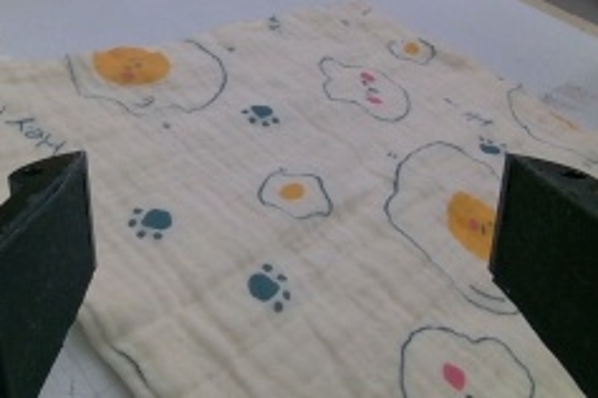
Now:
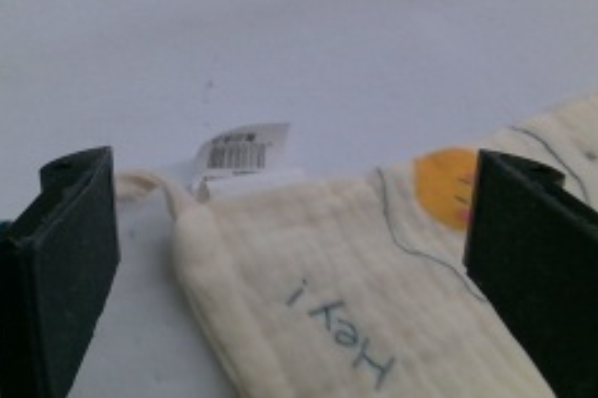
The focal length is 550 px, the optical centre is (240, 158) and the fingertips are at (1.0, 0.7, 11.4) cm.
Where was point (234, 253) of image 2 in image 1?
out of view
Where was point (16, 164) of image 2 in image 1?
out of view
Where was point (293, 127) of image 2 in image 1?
[3, 33]
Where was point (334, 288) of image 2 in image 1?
[27, 111]
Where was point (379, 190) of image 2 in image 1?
[67, 65]
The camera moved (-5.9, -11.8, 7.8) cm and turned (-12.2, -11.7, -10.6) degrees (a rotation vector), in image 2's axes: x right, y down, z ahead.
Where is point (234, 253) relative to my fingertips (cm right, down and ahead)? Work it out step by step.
In image 1: out of view, so can't triangulate
Estimated depth ≈ 15.6 cm
Right of the camera = (x - centre x) · depth / focal length = (234 - 240) · 15.6 / 550 = -0.2 cm
Down from the camera = (y - centre y) · depth / focal length = (253 - 158) · 15.6 / 550 = 2.7 cm
From the fingertips = (right, down, depth) - fingertips = (-0.2, 2.7, 15.6) - (1.0, 0.7, 11.4) = (-1.2, 2.0, 4.2) cm
Would closing now pinch that exact spot? no
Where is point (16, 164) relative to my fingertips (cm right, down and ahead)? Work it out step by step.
In image 1: out of view, so can't triangulate
Estimated depth ≈ 16.1 cm
Right of the camera = (x - centre x) · depth / focal length = (16 - 240) · 16.1 / 550 = -6.6 cm
Down from the camera = (y - centre y) · depth / focal length = (164 - 158) · 16.1 / 550 = 0.2 cm
From the fingertips = (right, down, depth) - fingertips = (-6.6, 0.2, 16.1) - (1.0, 0.7, 11.4) = (-7.6, -0.5, 4.7) cm
Would closing now pinch that exact spot? no
